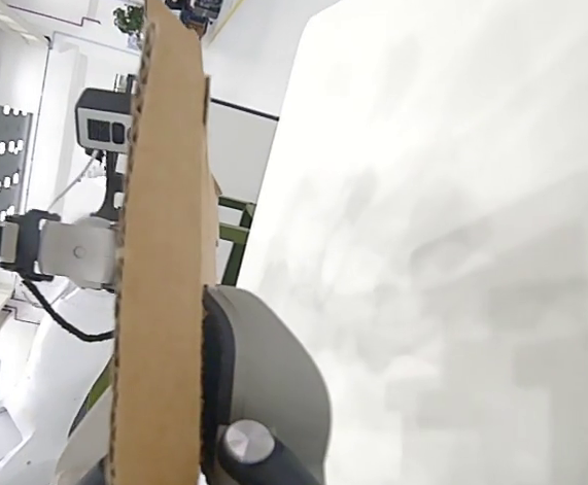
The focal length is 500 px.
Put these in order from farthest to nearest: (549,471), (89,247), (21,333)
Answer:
(21,333), (89,247), (549,471)

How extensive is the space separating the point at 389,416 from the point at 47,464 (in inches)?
16.45

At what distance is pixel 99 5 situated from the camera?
563.9cm

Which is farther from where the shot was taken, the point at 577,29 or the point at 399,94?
the point at 399,94

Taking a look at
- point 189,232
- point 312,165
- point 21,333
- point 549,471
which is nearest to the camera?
point 189,232

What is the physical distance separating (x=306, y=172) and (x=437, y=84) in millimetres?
198

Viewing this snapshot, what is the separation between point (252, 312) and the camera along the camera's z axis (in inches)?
4.06

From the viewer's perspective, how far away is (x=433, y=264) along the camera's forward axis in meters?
0.302

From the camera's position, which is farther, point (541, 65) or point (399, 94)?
point (399, 94)

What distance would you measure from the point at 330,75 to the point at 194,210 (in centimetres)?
45.6

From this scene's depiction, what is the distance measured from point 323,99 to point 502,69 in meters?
0.249

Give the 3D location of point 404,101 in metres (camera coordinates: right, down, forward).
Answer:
(0.076, -0.100, 0.377)

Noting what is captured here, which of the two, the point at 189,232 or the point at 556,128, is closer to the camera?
the point at 189,232

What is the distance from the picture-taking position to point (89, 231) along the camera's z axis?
0.323 metres

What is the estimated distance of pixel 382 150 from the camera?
39.0 cm

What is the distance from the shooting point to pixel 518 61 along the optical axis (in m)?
0.275

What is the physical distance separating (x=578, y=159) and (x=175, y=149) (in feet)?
0.636

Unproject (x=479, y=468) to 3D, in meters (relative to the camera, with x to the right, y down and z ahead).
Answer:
(0.087, 0.104, 0.229)

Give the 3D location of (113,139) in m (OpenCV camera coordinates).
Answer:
(-0.130, -0.077, 0.351)

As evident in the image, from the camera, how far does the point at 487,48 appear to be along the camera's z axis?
302 millimetres

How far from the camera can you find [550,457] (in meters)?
0.197

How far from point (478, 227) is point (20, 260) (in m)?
0.275

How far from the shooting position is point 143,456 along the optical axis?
0.072 m
